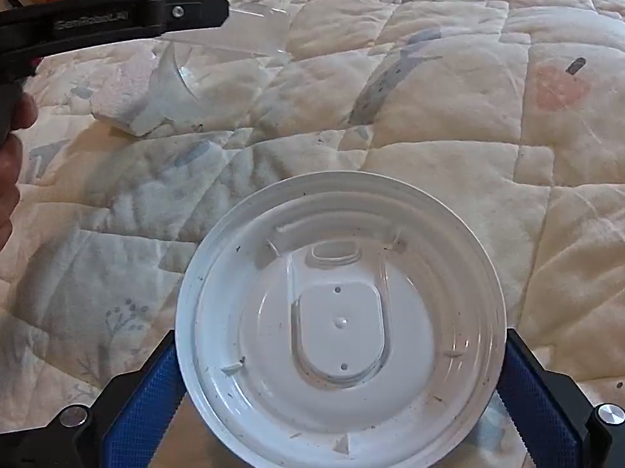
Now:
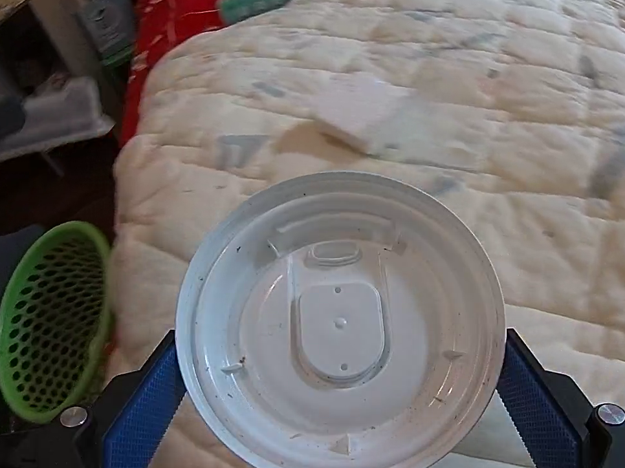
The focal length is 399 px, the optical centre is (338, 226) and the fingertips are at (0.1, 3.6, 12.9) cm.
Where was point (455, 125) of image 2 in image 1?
[228, 82]
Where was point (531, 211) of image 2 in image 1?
[273, 159]
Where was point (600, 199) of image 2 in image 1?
[363, 125]
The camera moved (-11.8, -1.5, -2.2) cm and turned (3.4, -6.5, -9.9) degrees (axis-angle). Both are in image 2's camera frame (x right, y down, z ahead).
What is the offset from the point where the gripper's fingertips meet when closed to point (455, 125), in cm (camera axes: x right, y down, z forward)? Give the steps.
Same point in image 1: (228, 82)
Lens distortion: too large to triangulate
Depth by eye ≈ 28.4 cm
Right of the camera ≈ 8.8 cm
Down from the camera ≈ -7.6 cm
From the fingertips = (right, down, depth) - fingertips = (8.8, -7.6, 28.4) - (0.1, 3.6, 12.9) = (8.7, -11.2, 15.5) cm
If I closed now, would that point be between the fingertips? no
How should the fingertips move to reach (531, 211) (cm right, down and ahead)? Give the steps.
Same point in image 1: (273, 159)
Lens distortion: too large to triangulate
Depth by eye ≈ 21.3 cm
Right of the camera ≈ 11.2 cm
Down from the camera ≈ -0.9 cm
From the fingertips = (right, down, depth) - fingertips = (11.2, -0.9, 21.3) - (0.1, 3.6, 12.9) = (11.1, -4.5, 8.4) cm
If I closed now, would that point be between the fingertips? no
